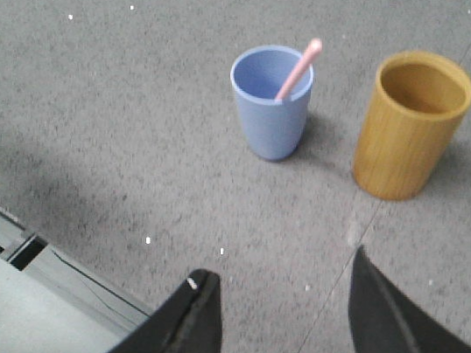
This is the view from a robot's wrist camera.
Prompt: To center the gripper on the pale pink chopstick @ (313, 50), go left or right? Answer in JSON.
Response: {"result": "right"}

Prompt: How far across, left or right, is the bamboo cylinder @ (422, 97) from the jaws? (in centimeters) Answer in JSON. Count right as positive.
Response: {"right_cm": 13.6}

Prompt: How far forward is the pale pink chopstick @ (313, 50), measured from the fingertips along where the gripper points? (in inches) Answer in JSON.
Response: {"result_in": 7.7}

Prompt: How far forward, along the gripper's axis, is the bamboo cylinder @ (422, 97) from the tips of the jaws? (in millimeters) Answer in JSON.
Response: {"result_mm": 321}

